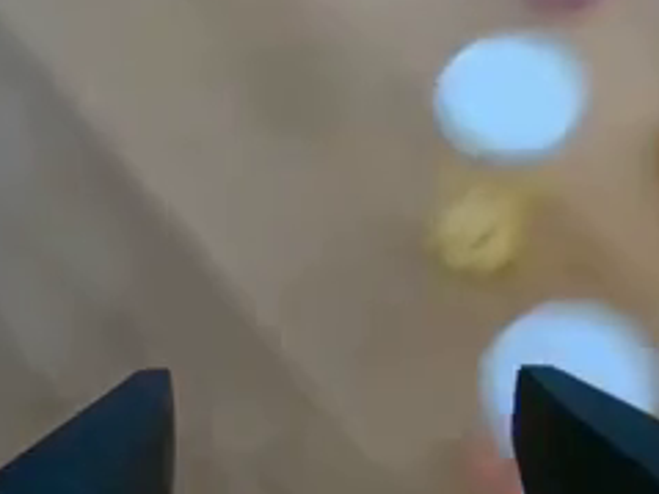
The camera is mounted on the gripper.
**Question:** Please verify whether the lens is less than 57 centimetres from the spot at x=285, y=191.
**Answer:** yes

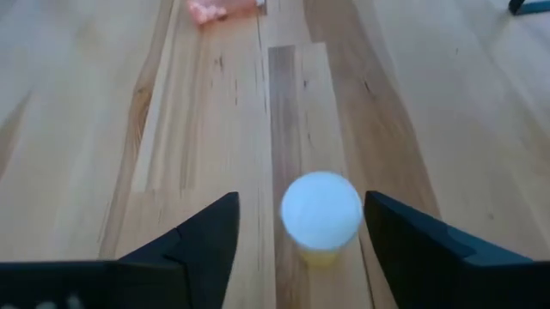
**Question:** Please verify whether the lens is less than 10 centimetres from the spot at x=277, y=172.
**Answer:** no

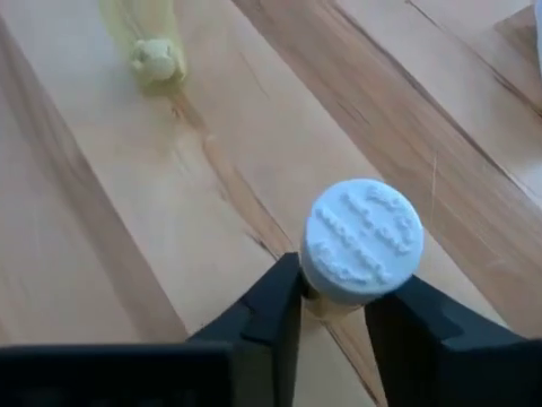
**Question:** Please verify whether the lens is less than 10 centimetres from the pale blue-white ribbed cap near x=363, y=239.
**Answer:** yes

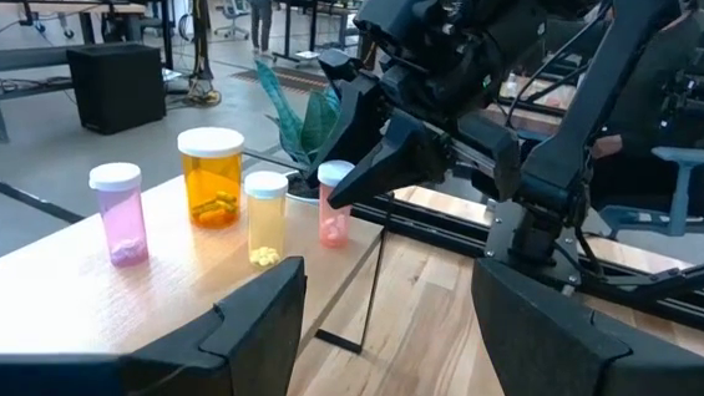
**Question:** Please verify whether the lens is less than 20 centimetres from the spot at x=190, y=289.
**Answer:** no

